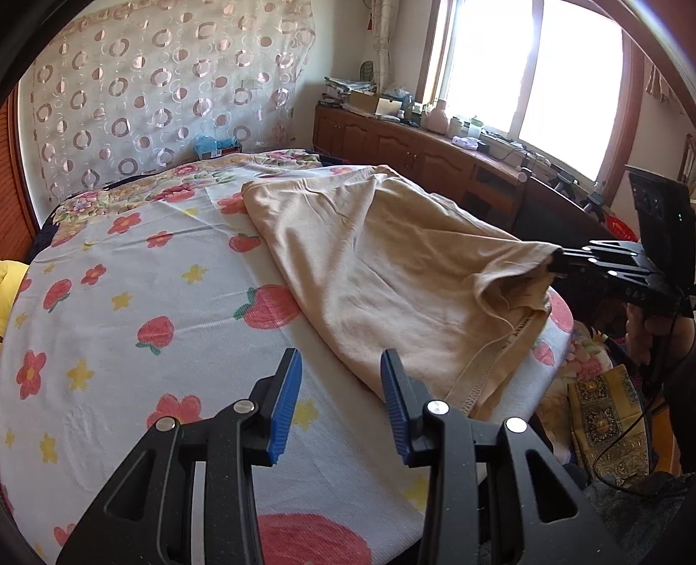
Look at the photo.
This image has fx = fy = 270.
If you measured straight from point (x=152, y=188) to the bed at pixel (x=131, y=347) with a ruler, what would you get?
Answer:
~1130 mm
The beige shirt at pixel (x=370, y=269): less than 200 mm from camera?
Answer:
No
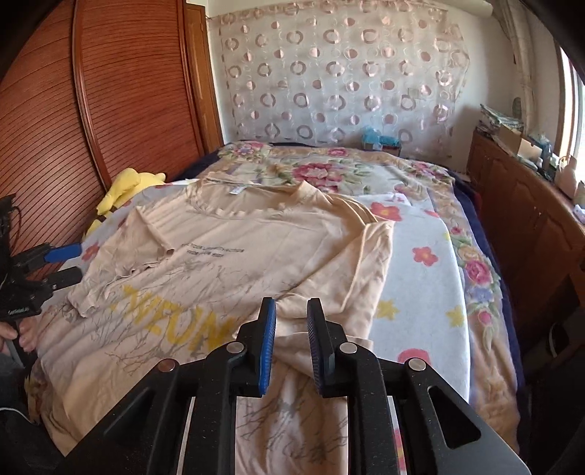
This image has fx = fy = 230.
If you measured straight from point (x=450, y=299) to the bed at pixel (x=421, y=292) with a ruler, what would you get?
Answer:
~38 mm
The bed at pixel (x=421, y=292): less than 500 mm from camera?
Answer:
Yes
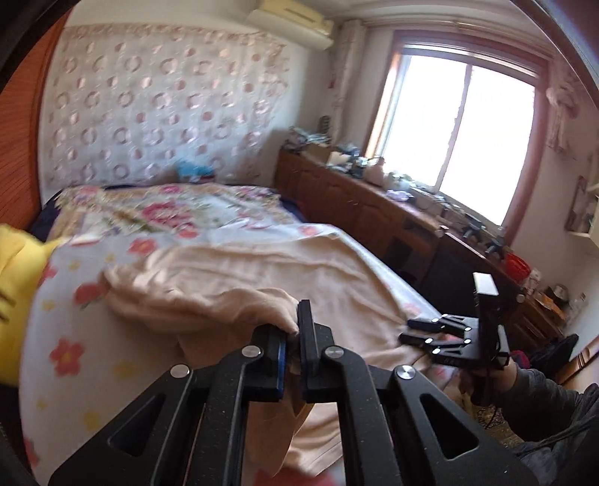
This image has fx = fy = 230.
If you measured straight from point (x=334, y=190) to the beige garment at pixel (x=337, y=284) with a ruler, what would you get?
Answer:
~1466 mm
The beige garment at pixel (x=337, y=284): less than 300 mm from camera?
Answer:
No
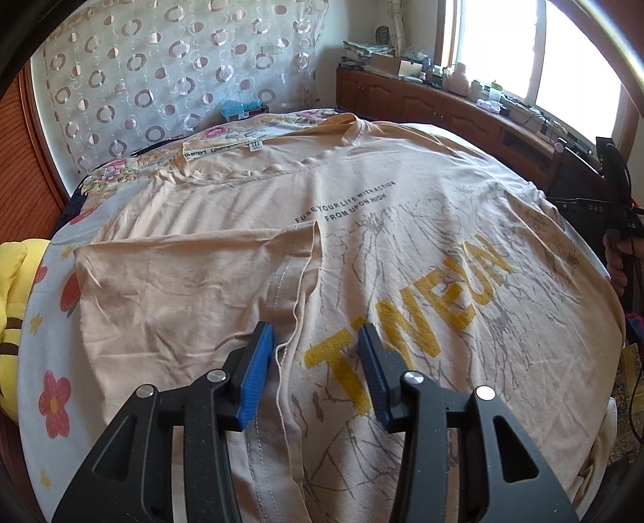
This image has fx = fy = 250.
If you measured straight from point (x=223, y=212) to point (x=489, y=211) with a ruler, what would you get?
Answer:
~249 mm
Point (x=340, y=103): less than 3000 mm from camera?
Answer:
Yes
